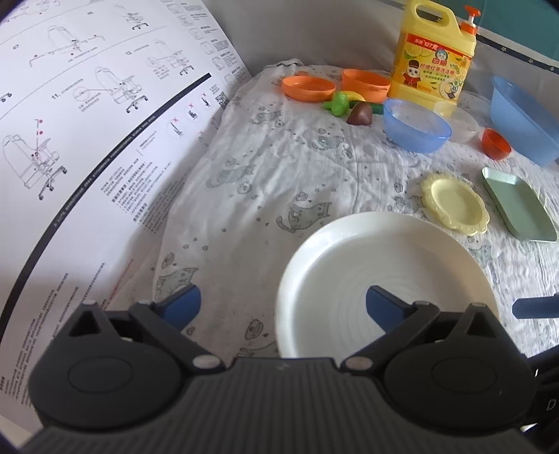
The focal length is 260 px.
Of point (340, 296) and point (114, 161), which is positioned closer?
point (340, 296)

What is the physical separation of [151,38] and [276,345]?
0.46 meters

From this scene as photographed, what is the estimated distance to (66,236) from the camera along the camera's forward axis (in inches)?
7.20

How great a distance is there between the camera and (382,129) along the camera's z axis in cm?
35.5

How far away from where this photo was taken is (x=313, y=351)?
0.16 m

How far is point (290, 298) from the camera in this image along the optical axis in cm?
17.8

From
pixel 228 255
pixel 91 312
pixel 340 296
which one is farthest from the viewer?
pixel 228 255

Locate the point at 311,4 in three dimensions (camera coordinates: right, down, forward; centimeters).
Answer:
(6.7, -50.7, 43.6)

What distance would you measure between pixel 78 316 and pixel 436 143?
1.251 ft

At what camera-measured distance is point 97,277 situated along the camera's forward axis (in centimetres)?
20.1

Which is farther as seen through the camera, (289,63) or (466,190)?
(289,63)

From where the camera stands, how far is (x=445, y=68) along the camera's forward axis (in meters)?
0.35

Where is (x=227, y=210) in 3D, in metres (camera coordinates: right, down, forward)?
(-0.053, -0.013, 0.247)

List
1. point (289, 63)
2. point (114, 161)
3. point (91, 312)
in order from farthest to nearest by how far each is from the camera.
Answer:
point (289, 63) > point (114, 161) > point (91, 312)

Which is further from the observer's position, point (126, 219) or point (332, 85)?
point (332, 85)

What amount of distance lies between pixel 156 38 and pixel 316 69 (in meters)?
0.34

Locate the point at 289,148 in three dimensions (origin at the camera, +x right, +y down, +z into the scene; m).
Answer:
(0.010, -0.094, 0.313)

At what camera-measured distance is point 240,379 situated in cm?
5.4

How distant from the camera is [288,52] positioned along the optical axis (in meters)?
0.54

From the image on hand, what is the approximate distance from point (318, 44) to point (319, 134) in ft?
1.17

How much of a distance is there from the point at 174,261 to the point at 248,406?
18.4cm

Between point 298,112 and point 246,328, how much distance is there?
0.32 m

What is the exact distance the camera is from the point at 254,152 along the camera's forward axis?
308mm
